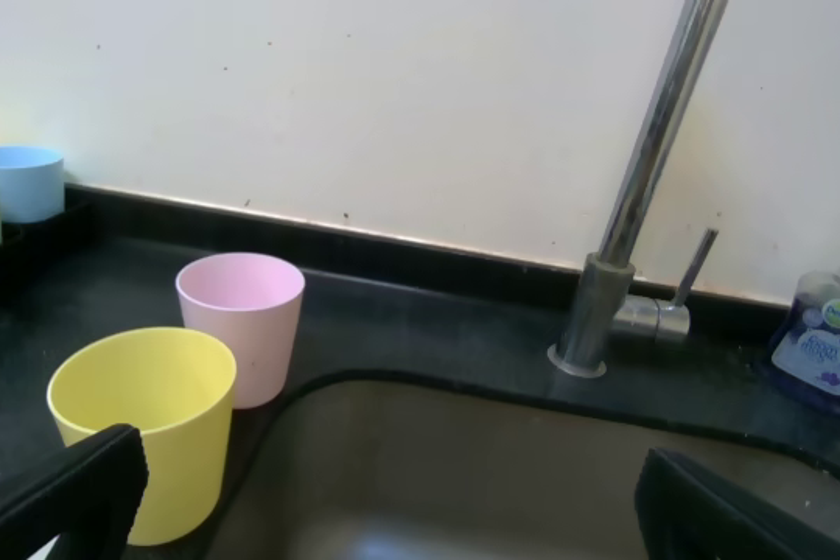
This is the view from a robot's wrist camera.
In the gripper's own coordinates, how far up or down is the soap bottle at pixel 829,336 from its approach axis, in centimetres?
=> Down 14.1 centimetres.
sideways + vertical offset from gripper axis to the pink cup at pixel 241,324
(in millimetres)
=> Left 88 millimetres and down 80 millimetres.
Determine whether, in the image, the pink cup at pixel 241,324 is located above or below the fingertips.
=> Above.
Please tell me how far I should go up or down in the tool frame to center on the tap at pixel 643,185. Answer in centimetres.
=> Down 2.8 centimetres.
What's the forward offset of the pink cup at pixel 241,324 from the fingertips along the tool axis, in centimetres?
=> About 17.2 centimetres.
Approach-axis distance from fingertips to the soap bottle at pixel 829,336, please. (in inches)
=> About 10.2 inches.
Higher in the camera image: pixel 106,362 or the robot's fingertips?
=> Pixel 106,362.
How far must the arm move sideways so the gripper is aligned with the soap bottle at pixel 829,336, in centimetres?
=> Right 33.0 centimetres.
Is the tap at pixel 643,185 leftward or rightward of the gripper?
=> Right.
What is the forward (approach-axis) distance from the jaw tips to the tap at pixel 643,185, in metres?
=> About 0.269 metres.
